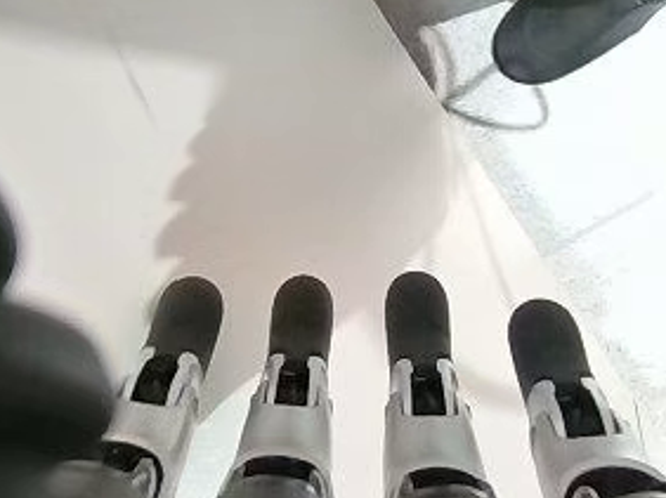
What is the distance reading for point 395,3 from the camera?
0.55 metres

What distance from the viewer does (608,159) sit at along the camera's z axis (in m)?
0.54

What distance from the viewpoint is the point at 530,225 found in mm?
570

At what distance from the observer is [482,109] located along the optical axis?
561mm

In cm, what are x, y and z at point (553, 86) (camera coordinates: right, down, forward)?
(16.5, -12.1, 54.4)

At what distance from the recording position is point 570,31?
0.50 m

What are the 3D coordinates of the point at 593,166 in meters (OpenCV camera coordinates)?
(0.198, -0.062, 0.546)

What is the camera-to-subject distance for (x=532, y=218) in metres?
0.57

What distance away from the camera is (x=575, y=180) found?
0.55 meters

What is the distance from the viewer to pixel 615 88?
0.53m

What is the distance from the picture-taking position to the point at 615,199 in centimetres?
54.7
